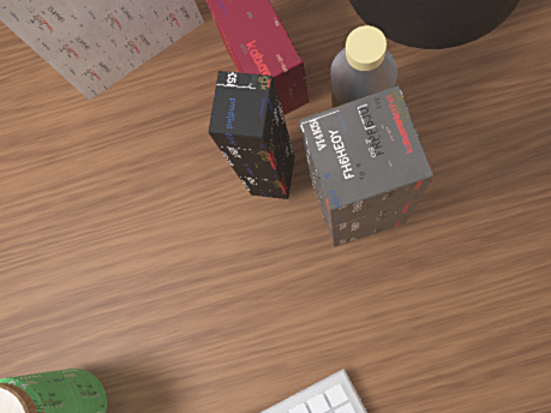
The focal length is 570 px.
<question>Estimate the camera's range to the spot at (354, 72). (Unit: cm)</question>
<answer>approximately 45.0 centimetres</answer>
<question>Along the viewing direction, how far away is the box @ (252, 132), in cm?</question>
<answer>approximately 39.2 centimetres</answer>
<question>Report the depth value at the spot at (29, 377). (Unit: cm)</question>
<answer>approximately 46.2 centimetres</answer>
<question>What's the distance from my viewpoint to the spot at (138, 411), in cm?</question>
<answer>approximately 54.7 centimetres</answer>
